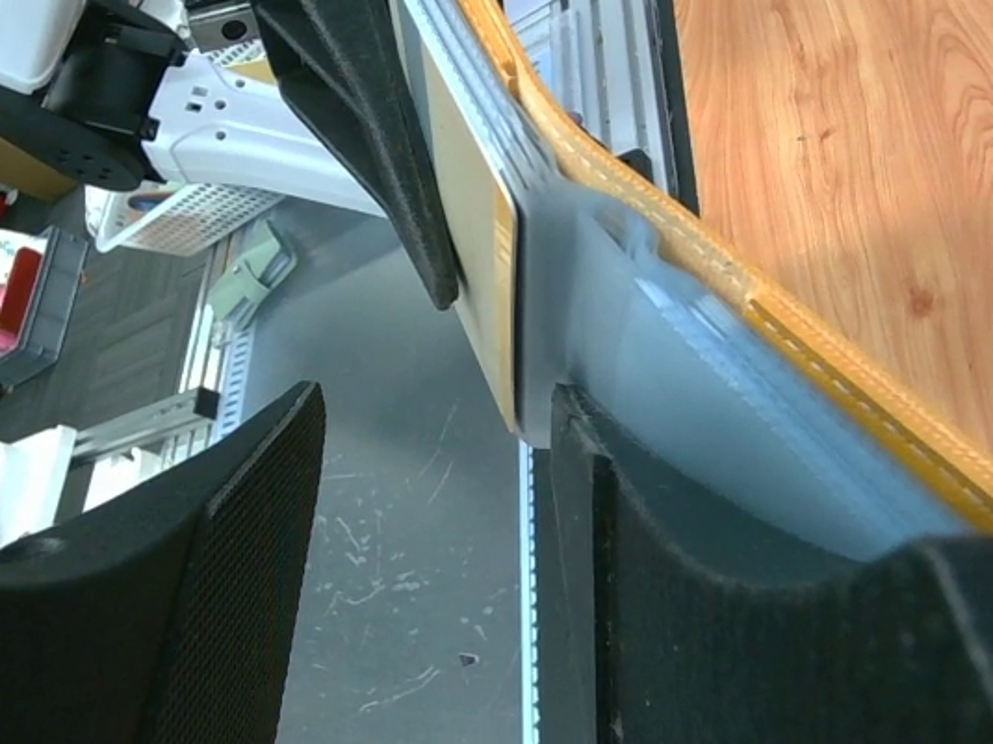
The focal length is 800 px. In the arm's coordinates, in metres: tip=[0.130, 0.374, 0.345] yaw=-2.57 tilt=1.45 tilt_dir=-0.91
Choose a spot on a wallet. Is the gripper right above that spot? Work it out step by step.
Wallet: pixel (613, 305)
Where the gripper would land: (870, 639)
Offset right in the picture ≈ 0.048 m (measured in the arm's xy plane; from this camera angle, the point appears left of the landing spot)
Offset up in the picture ≈ -0.008 m (measured in the arm's xy plane; from this camera angle, the point appears above the landing spot)
Picture right, in the arm's axes = (cos(yaw), sin(yaw)) = (cos(-2.57), sin(-2.57)) = (-0.841, -0.541)
Picture up, in the arm's axes = (-sin(yaw), cos(yaw)) = (0.541, -0.841)
Move = offset right × picture right + offset up × picture up = 0.048 × (-0.841, -0.541) + (-0.008) × (0.541, -0.841) = (-0.045, -0.019) m
New position = tip + move = (0.130, 0.374) + (-0.045, -0.019) = (0.085, 0.355) m
Length of the move = √((-0.045)² + (-0.019)²) = 0.049 m
Lined up (within 0.02 m)? 0.049 ≥ 0.02, so no
